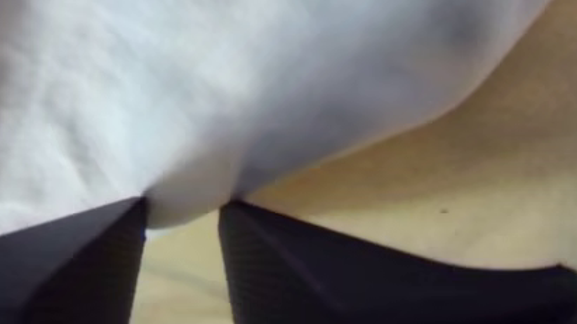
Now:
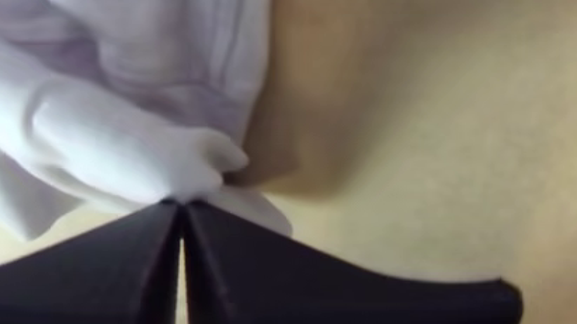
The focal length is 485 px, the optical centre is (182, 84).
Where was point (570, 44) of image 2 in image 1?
out of view
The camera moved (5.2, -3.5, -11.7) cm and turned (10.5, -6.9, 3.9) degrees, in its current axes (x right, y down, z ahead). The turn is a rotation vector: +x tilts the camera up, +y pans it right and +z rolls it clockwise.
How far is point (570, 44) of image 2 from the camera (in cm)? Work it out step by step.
Match in image 1: out of view, so can't triangulate
Depth by eye: about 12.7 cm
